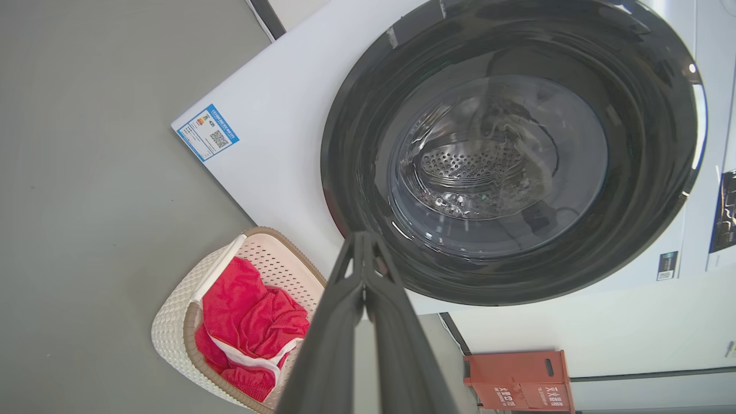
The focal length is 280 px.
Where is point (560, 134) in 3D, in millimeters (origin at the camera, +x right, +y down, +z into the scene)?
(253, -85, 362)

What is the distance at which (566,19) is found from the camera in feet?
0.868

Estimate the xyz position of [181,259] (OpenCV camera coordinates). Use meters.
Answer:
(-0.316, 0.103, 0.477)

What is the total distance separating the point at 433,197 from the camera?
0.491 metres

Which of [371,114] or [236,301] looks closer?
[371,114]

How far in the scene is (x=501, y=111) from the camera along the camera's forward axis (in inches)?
14.69

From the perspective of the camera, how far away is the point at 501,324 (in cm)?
132.7

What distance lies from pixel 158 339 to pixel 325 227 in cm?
30.3

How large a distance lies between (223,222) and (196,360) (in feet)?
1.001

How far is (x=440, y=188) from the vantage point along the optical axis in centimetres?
48.0

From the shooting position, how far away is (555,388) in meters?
1.225

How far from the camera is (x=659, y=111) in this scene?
0.286m

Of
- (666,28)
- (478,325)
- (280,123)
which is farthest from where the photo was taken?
(478,325)

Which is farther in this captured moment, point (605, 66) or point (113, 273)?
point (113, 273)

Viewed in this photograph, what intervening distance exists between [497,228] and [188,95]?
663mm

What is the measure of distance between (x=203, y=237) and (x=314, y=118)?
31.2 cm

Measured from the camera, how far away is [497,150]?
414mm

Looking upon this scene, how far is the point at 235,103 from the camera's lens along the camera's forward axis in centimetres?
44.1

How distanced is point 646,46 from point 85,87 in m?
0.736

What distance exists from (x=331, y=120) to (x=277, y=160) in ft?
0.487

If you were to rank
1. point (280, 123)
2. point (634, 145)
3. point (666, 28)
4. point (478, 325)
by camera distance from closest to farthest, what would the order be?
point (666, 28) < point (634, 145) < point (280, 123) < point (478, 325)

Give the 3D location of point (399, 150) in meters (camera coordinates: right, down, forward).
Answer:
(0.051, -0.075, 0.434)
